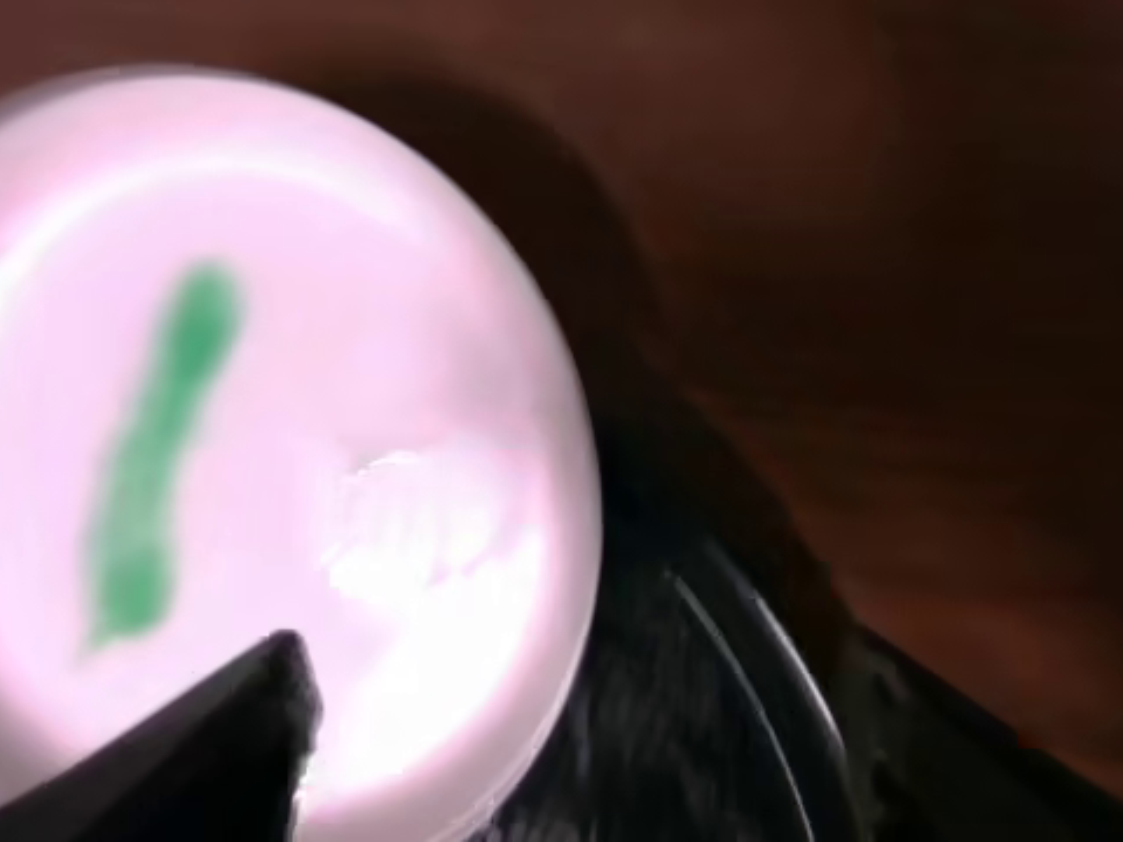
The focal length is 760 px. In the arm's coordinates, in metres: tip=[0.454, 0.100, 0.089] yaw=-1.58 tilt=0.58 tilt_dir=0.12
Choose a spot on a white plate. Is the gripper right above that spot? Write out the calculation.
White plate: pixel (190, 323)
Going straight down, the gripper lands at: (594, 619)
Offset right in the image ≈ -0.095 m
Offset up in the image ≈ 0.069 m
Image right, in the arm's axes = (cos(yaw), sin(yaw)) = (cos(-1.58), sin(-1.58)) = (-0.009, -1.000)
Image up, in the arm's axes = (-sin(yaw), cos(yaw)) = (1.000, -0.009)
Move = offset right × image right + offset up × image up = -0.095 × (-0.009, -1.000) + 0.069 × (1.000, -0.009) = (0.070, 0.094) m
New position = tip + move = (0.454, 0.100) + (0.070, 0.094) = (0.524, 0.194) m
Length of the move = √(0.070² + 0.094²) = 0.117 m
Lined up (within 0.02 m)? 0.117 ≥ 0.02, so no
